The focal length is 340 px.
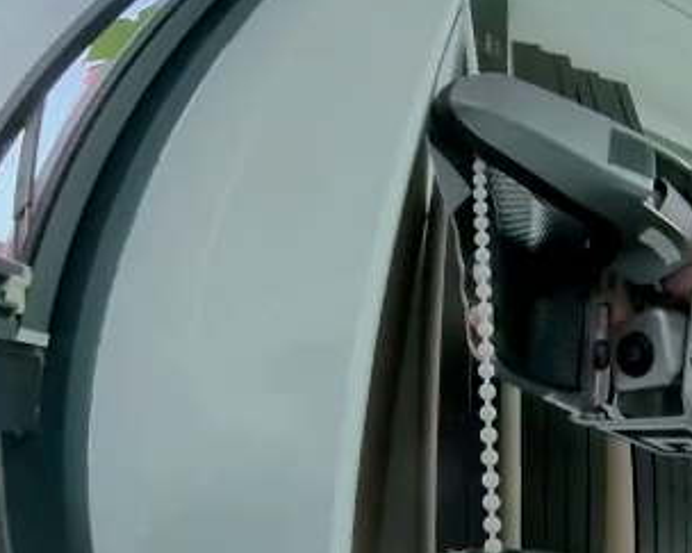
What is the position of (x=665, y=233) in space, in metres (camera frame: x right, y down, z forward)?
(0.109, -0.025, 0.092)

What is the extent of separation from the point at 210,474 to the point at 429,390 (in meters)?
0.208

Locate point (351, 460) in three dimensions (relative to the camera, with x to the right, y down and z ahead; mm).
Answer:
(-3, 152, 269)

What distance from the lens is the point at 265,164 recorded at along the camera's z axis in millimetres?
353

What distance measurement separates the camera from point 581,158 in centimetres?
9.6

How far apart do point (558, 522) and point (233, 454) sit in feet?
1.320

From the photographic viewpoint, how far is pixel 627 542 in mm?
266

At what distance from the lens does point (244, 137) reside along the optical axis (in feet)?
1.215

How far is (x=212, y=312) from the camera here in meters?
0.310

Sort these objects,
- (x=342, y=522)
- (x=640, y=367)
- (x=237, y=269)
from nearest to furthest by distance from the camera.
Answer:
(x=640, y=367)
(x=342, y=522)
(x=237, y=269)

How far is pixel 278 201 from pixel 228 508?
0.863 ft

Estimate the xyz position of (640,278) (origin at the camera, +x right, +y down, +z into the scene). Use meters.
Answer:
(0.120, -0.008, 0.112)

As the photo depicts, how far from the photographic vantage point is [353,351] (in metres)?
0.277

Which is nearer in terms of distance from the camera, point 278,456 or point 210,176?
point 278,456

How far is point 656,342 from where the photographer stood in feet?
0.281

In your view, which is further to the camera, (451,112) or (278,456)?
(278,456)

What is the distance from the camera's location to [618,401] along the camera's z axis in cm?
10.0

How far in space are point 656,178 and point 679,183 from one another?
0.085 ft

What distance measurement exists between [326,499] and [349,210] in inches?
9.49

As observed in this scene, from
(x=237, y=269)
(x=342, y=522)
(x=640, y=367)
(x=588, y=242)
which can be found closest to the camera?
(x=640, y=367)

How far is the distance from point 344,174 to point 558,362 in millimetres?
264

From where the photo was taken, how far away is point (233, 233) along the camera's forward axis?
332 millimetres

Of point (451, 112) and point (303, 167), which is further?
point (303, 167)
